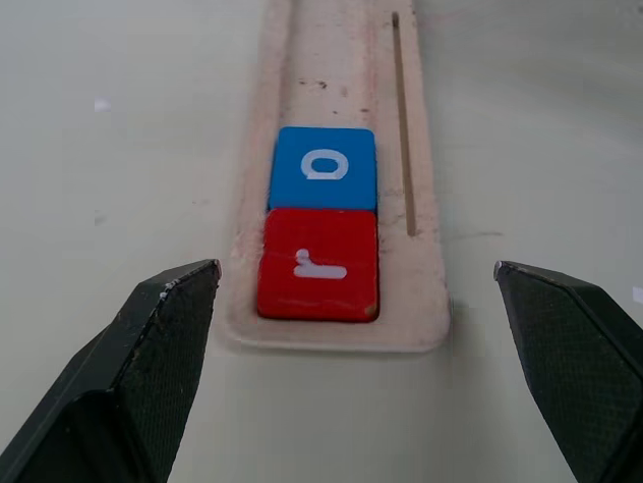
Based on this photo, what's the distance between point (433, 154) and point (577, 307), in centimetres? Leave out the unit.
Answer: 7.7
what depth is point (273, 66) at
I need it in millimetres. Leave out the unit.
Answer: 157
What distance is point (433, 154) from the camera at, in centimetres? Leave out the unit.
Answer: 13.5
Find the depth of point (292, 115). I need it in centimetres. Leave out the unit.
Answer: 14.5
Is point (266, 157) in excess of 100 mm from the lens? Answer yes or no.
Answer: yes
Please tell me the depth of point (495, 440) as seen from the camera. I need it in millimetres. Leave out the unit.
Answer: 93
